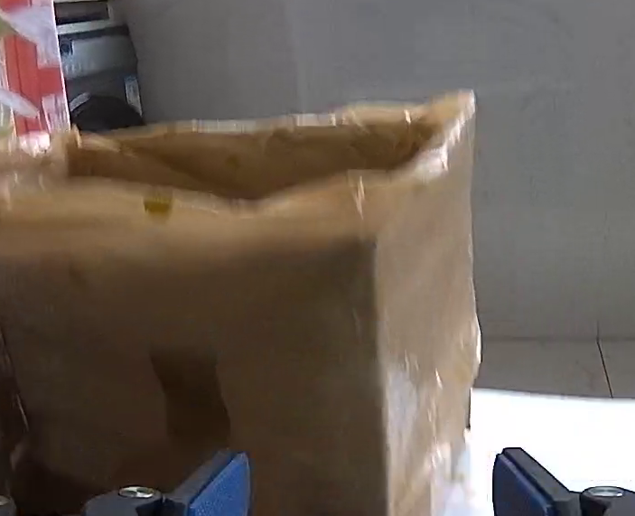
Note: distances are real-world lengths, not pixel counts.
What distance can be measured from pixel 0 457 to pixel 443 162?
0.861 ft

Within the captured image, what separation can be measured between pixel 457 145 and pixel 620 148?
127.1 cm

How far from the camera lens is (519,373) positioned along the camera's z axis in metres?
1.45

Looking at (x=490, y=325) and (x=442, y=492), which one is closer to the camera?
(x=442, y=492)

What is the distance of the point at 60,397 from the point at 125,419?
0.119ft

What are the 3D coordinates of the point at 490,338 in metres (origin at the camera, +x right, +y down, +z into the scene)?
(0.425, 0.196, 1.612)

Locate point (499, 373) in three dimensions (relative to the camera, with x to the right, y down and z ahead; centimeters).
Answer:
(40.8, 25.9, 146.6)

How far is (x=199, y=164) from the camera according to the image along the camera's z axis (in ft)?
1.42

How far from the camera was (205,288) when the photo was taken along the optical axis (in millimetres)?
215

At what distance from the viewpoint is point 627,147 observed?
1370 millimetres

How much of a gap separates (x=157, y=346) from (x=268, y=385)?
0.04 m

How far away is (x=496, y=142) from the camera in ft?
4.74

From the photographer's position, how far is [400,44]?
142.2 centimetres

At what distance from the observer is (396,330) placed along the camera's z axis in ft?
0.73

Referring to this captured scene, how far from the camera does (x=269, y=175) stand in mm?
413

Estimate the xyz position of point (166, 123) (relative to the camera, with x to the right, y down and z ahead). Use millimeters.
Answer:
(-375, -334, 1622)

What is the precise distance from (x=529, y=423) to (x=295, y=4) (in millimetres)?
1230

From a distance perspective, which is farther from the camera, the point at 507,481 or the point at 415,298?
the point at 415,298

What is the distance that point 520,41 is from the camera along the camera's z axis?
1353 mm

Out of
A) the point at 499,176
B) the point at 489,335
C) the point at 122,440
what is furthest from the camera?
the point at 489,335

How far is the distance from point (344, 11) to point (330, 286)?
1.35 m

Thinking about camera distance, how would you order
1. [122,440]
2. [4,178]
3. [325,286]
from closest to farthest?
[325,286], [122,440], [4,178]

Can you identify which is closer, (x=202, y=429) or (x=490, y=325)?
(x=202, y=429)
